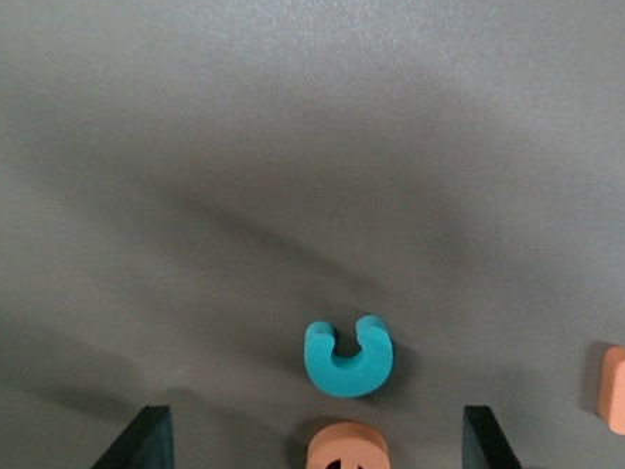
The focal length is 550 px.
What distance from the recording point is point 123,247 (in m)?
0.150

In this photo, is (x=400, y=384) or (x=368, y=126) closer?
(x=368, y=126)

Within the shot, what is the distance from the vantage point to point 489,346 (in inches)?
6.21

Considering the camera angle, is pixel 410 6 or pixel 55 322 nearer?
pixel 410 6

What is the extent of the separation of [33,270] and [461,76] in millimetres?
124

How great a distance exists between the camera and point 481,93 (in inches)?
5.36

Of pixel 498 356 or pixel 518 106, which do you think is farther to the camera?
pixel 498 356

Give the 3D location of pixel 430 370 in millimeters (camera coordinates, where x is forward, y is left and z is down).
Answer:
(160, -35, 40)

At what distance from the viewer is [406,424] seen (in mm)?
166

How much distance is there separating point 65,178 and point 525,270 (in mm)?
126

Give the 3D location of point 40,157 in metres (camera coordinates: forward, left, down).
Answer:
(0.143, 0.069, -0.020)

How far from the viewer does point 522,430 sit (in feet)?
0.545

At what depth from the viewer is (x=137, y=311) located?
15.5 cm

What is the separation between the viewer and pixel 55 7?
13.2 centimetres

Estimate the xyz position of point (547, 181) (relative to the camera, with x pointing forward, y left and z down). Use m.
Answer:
(0.143, -0.063, -0.014)

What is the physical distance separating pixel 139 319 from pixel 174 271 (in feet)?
0.058

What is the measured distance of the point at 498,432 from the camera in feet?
0.435

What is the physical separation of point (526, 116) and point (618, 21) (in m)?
0.032

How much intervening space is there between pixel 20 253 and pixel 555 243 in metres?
0.145

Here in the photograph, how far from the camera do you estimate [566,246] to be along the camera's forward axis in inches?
5.84

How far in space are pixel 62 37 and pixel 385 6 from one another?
7.8 cm
